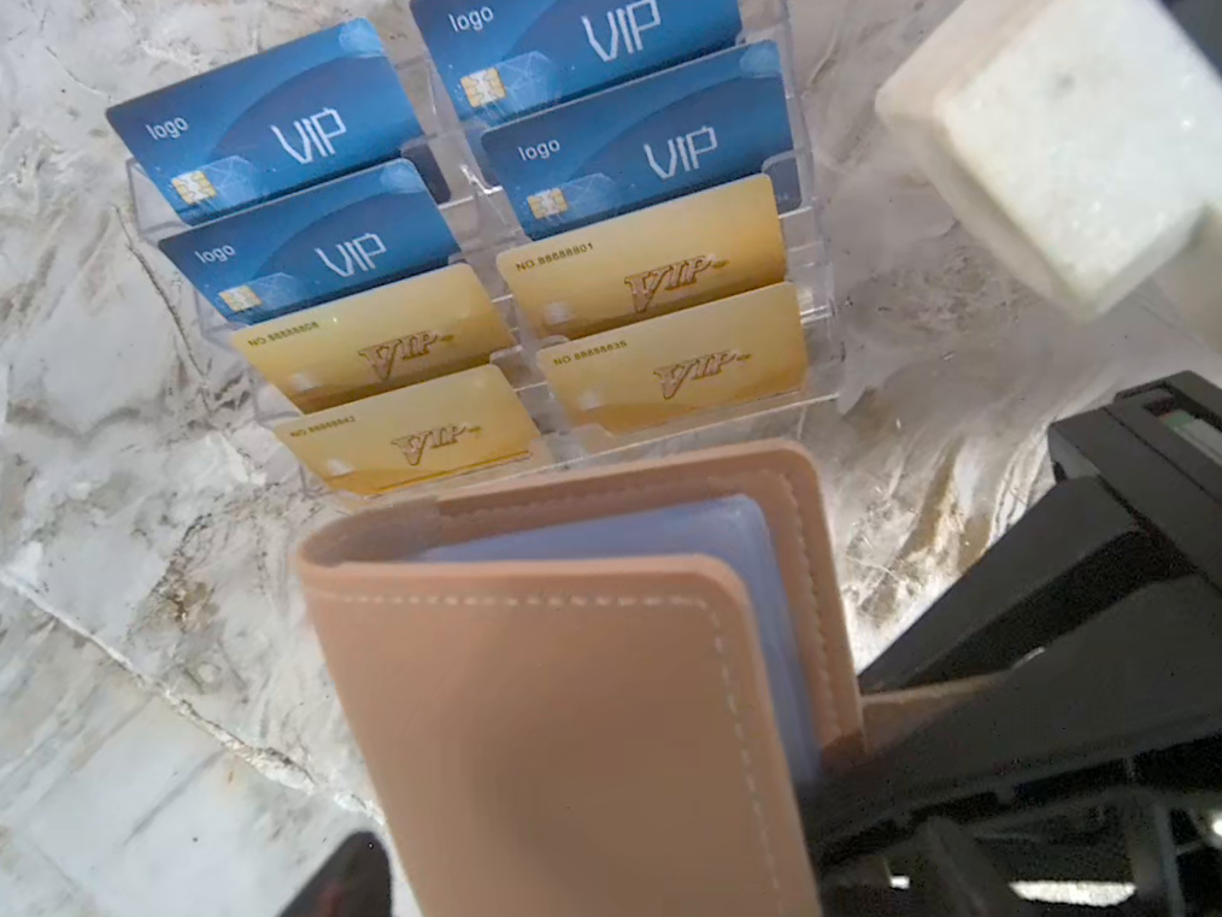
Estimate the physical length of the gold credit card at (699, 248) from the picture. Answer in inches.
3.4
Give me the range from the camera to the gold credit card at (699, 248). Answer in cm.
25.1
